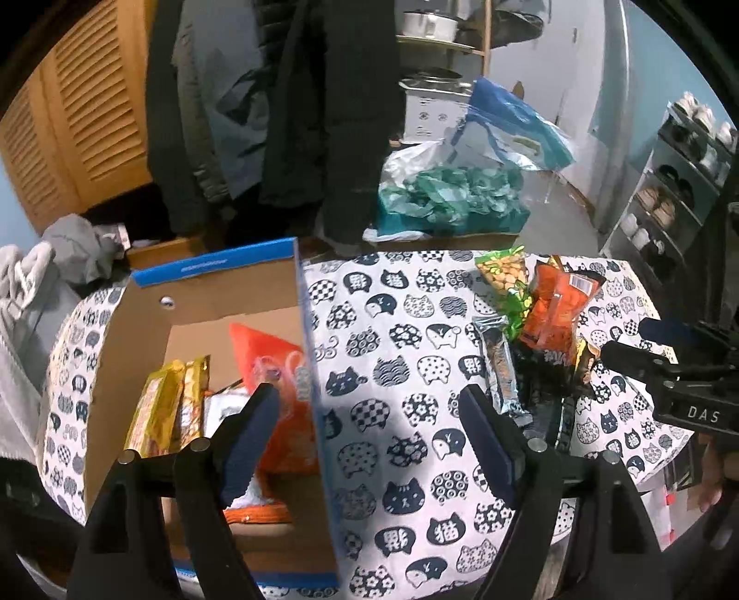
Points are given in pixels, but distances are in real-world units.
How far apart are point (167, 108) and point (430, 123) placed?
0.625 metres

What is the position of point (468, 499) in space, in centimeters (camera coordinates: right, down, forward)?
(10.0, 18.7, 22.3)

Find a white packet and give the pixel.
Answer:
(221, 411)

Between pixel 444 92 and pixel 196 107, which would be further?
pixel 444 92

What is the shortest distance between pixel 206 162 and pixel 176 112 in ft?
0.433

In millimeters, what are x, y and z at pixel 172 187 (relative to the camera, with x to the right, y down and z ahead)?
(-417, -265, 457)

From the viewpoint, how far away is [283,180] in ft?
1.744

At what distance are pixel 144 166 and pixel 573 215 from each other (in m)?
1.859

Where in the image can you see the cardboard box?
[307,351]

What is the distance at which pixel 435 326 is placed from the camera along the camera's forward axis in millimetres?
349

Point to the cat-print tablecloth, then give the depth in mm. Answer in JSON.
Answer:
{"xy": [397, 323], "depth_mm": 335}

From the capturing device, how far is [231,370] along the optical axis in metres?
0.310

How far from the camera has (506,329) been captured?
32.8 cm

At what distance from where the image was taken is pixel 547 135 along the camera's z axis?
34.3cm

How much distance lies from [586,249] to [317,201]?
125.9cm

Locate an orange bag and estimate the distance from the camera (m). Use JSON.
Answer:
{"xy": [281, 365], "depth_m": 0.263}

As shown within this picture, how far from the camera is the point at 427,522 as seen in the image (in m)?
0.208

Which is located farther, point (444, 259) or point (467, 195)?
point (467, 195)

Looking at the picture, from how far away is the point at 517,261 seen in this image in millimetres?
334

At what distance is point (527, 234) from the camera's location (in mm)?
1067

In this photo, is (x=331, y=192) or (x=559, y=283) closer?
(x=559, y=283)
